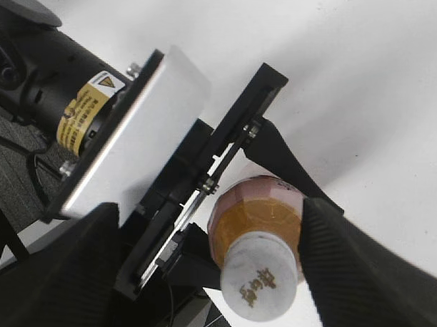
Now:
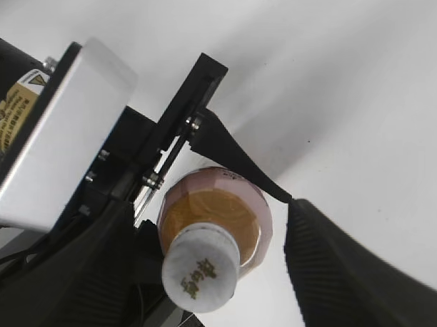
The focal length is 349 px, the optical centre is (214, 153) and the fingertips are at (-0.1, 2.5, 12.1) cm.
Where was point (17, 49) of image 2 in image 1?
[88, 51]
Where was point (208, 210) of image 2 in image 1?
[264, 219]
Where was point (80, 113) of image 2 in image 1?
[158, 118]
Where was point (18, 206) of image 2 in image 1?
[93, 202]
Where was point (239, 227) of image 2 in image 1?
[294, 239]
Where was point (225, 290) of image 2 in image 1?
[284, 301]
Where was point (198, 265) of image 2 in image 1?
[258, 274]
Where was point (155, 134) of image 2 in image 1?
[212, 140]
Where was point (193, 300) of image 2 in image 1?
[251, 308]
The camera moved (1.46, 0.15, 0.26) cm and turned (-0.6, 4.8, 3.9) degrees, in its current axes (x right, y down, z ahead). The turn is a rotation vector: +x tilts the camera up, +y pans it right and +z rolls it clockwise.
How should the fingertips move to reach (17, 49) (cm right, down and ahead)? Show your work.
In image 1: (88, 51)
Lens distortion: small
Corrected for the turn = (88, 51) rotated by (0.6, -4.8, -3.9) degrees = (46, 53)
Parallax in x = 46 - 17 = 29 px
Pixels from centre = 46 - 214 = -168 px
Depth = (focal length * move right - pixels from centre * move ahead) / parallax = (349 * 1.46 - (-168) * 0.26) / 29 = (509.54 - (-43.68)) / 29 = 553.22 / 29 = 19.1 cm
Right of the camera: about -10.6 cm
Down from the camera: about -5.6 cm
From the fingertips = (right, down, depth) - fingertips = (-10.6, -5.6, 19.1) - (-0.1, 2.5, 12.1) = (-10.5, -8.1, 7.0) cm
Between the fingers? no
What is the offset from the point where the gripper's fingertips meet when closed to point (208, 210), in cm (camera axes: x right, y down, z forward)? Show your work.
In image 1: (264, 219)
Lens distortion: small
Corrected for the turn = (264, 219) rotated by (0.6, -4.8, -3.9) degrees = (239, 212)
Parallax in x = 239 - 208 = 31 px
Pixels from centre = 239 - 214 = 25 px
Depth = (focal length * move right - pixels from centre * move ahead) / parallax = (349 * 1.46 - 25 * 0.26) / 31 = (509.54 - 6.5) / 31 = 503.04 / 31 = 16.2 cm
Right of the camera = (x - centre x) * depth / focal length = (208 - 214) * 16.2 / 349 = -0.3 cm
Down from the camera = (y - centre y) * depth / focal length = (210 - 153) * 16.2 / 349 = 2.6 cm
From the fingertips = (right, down, depth) - fingertips = (-0.3, 2.6, 16.2) - (-0.1, 2.5, 12.1) = (-0.2, 0.1, 4.1) cm
Between the fingers? no
